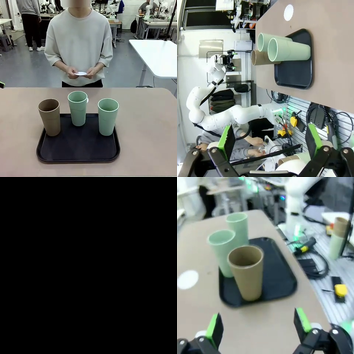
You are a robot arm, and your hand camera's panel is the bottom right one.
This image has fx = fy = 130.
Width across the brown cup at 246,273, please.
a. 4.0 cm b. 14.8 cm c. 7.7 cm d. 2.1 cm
c.
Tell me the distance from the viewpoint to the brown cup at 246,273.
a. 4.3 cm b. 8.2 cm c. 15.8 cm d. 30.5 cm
d.
